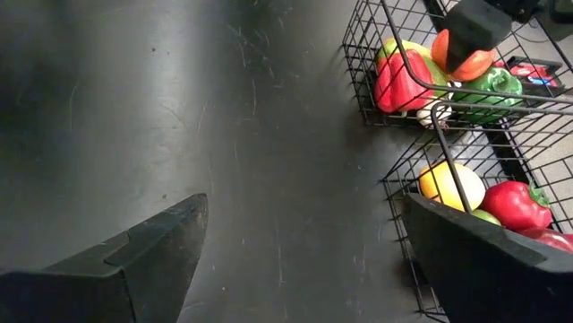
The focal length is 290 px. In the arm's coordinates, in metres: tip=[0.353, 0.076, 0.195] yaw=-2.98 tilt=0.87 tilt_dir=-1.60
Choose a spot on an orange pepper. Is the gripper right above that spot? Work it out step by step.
Orange pepper: at (478, 62)
Where the gripper would land: (249, 277)
Error right in the image ≈ 0.268 m
Error up in the image ≈ 0.252 m
Image right, in the arm's axes = (cos(yaw), sin(yaw)) = (cos(-2.98), sin(-2.98)) = (-0.987, -0.161)
Image up, in the arm's axes = (-sin(yaw), cos(yaw)) = (0.161, -0.987)
Move = error right × image right + error up × image up = 0.268 × (-0.987, -0.161) + 0.252 × (0.161, -0.987) = (-0.224, -0.292) m
New position = tip + move = (0.353, 0.076) + (-0.224, -0.292) = (0.129, -0.216) m
Distance to move = √((-0.224)² + (-0.292)²) = 0.368 m
Lined up (within 0.02 m)? 0.368 ≥ 0.02, so no
